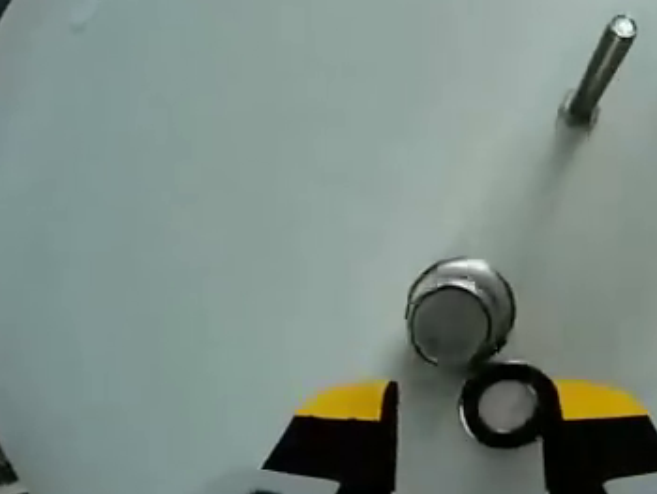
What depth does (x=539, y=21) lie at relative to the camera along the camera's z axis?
0.140 m

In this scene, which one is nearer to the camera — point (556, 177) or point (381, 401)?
point (381, 401)

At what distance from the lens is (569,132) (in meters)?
0.131

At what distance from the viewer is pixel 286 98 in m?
0.180

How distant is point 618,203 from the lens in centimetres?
12.1

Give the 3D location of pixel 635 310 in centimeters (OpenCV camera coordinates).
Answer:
(11.1, 2.8, 11.5)

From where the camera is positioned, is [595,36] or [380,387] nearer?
[380,387]

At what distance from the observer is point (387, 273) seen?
0.501 feet

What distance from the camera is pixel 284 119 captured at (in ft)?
0.586

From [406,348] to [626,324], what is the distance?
85 mm

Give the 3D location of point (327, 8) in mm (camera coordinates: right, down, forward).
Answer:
(-9, -120, 181)

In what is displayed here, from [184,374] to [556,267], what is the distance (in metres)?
0.177

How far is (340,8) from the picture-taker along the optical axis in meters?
0.178

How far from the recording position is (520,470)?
0.411 feet

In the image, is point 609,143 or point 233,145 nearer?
point 609,143

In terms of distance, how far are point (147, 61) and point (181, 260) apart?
0.140 m

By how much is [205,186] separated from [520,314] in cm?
15.4
